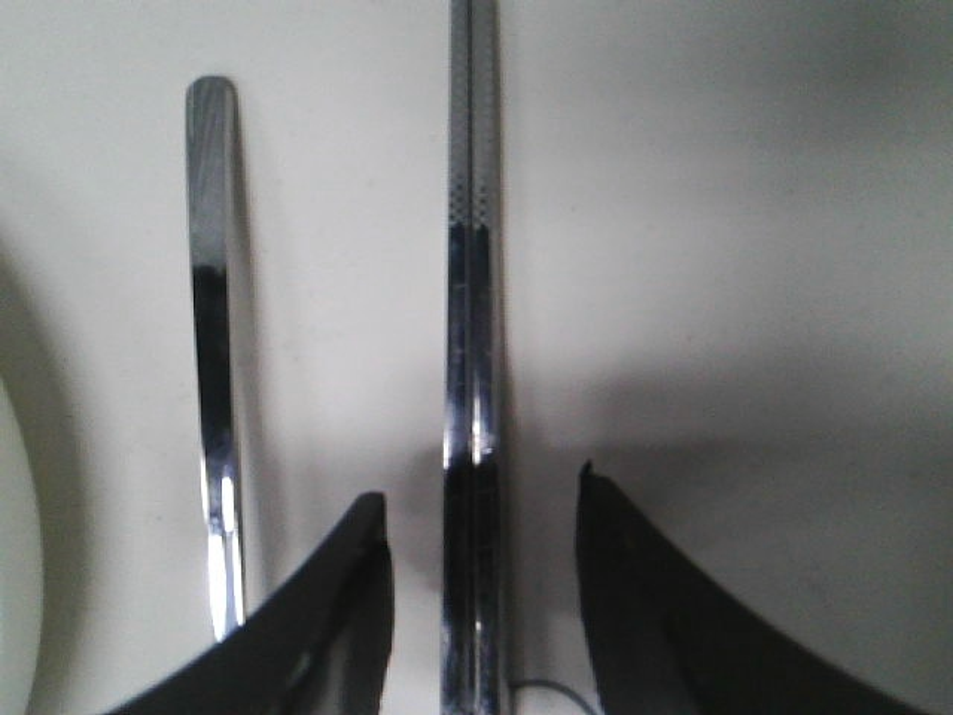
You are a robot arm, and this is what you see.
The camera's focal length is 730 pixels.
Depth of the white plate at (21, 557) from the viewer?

14.2 cm

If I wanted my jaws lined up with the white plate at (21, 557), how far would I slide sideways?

left by 8.9 cm

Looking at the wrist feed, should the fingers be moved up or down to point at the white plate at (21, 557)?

down

